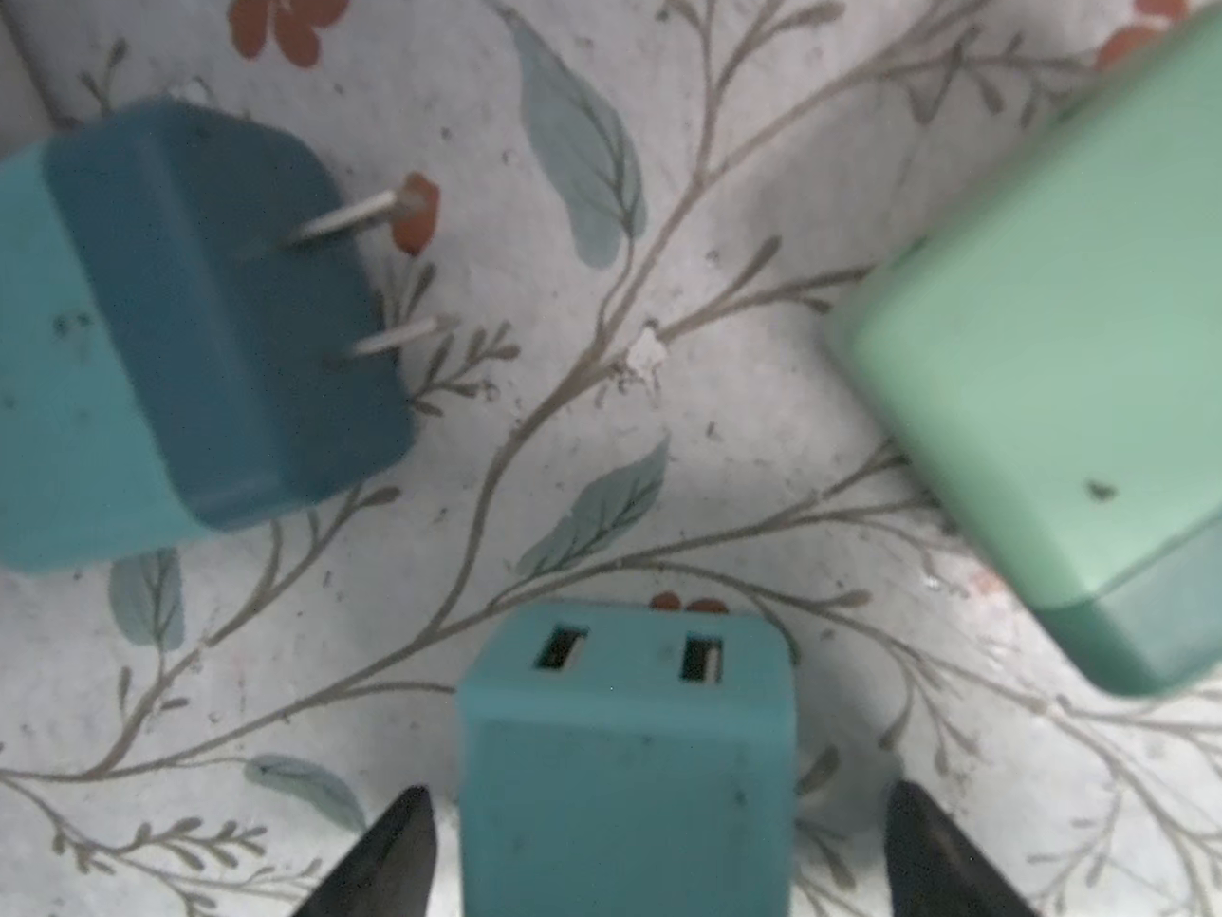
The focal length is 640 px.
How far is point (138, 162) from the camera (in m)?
0.061
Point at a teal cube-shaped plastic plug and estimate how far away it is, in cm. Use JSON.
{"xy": [628, 713], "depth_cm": 7.3}
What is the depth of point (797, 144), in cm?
7.7
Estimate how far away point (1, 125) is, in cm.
7.9
